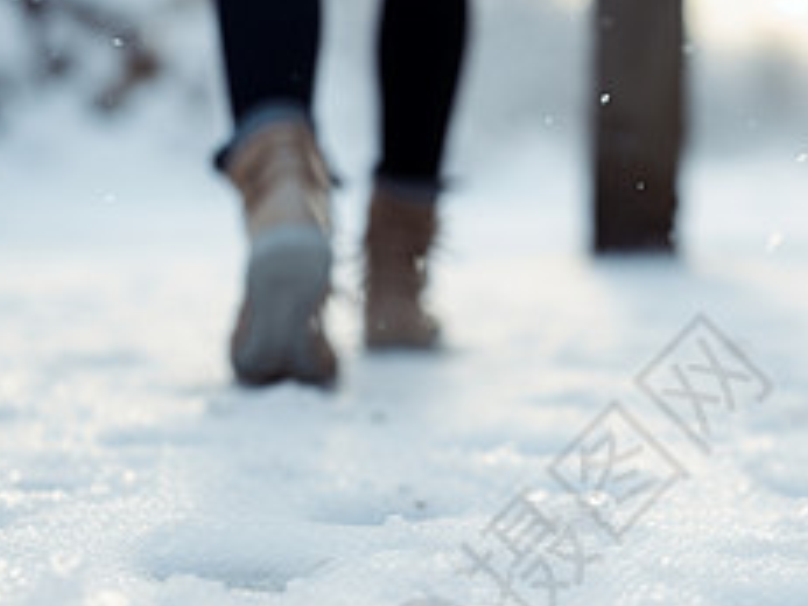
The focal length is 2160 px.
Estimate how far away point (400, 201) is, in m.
2.47
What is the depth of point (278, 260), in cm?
207.5
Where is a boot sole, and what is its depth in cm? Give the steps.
Location: (285, 310)
Edges: (278, 380), (295, 229)
Span in the image = √((295 - 278)² + (380 - 229)²) = 152 px
Physical span ≈ 14.9 cm
Distance = focal length · physical span / span in the image = 2160 · 14.9 / 152 = 211.7 cm
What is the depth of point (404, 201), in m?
2.47
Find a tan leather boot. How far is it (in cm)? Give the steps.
Location: (285, 257)
Edges: (285, 120), (285, 376)
Span in the image = 376 - 120 = 256 px
Physical span ≈ 25.1 cm
Distance = focal length · physical span / span in the image = 2160 · 25.1 / 256 = 211.8 cm
